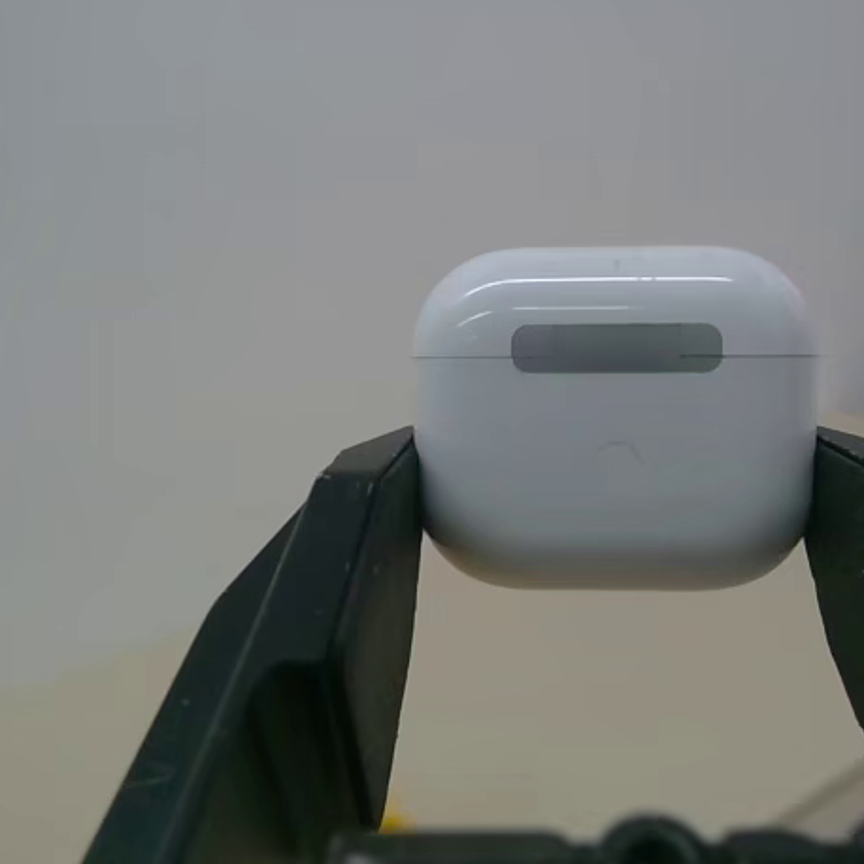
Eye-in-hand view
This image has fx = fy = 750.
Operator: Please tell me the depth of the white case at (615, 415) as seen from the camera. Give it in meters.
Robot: I'd estimate 0.087 m.
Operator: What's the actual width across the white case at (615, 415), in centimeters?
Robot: Something like 4.7 cm.
